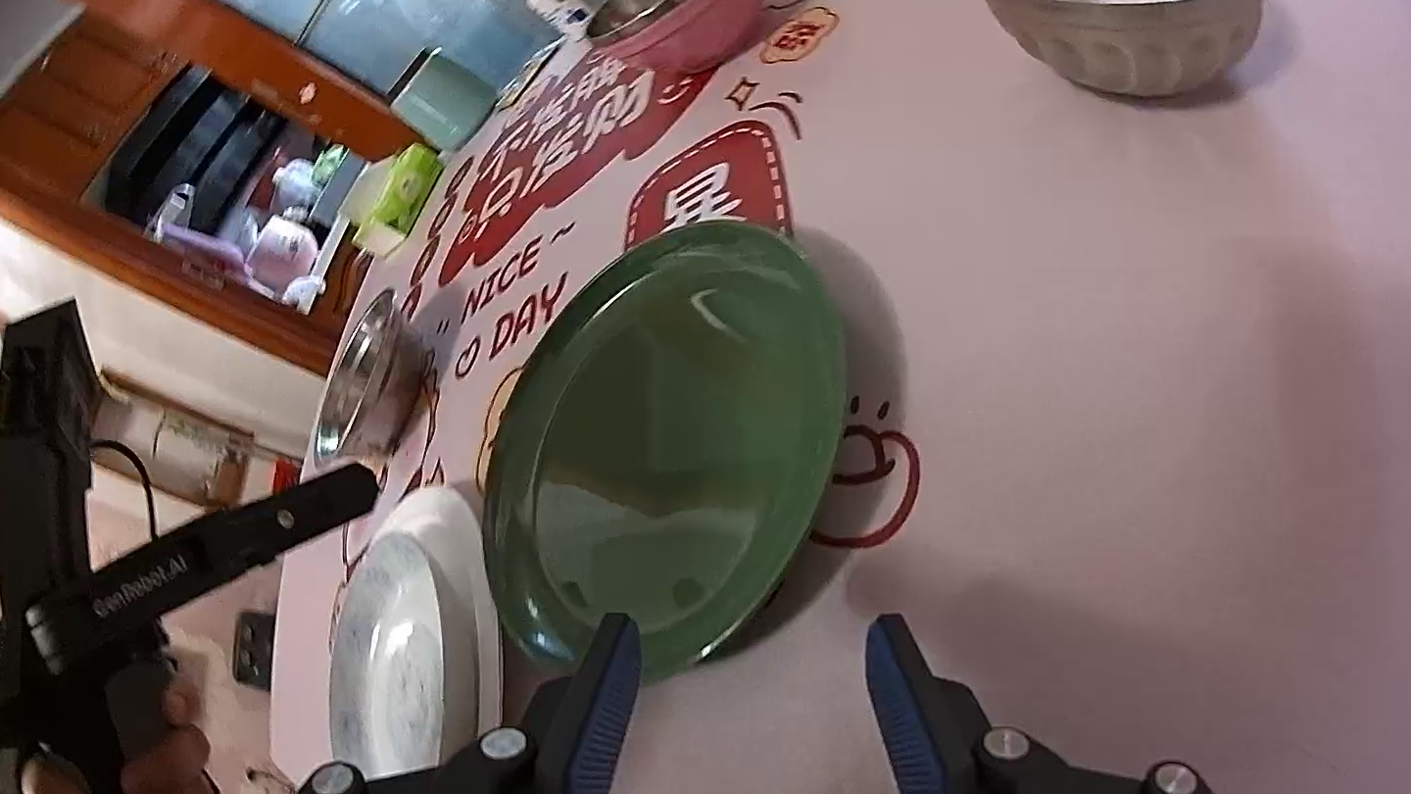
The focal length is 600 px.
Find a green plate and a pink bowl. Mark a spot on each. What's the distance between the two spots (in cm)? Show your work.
Green plate: pixel (664, 445), depth ≈ 21.4 cm
Pink bowl: pixel (713, 20), depth ≈ 26.3 cm
Difference across the image ≈ 24.2 cm
Depth difference = 26.3 - 21.4 = 4.9 cm
Total distance = sqrt(difference across the image^2 + depth difference^2) = sqrt(24.2^2 + 4.9^2) = 24.7 cm
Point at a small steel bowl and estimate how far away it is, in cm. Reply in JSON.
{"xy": [376, 378], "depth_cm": 35.0}
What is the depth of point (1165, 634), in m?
0.110
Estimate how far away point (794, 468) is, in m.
0.173
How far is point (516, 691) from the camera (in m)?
0.227
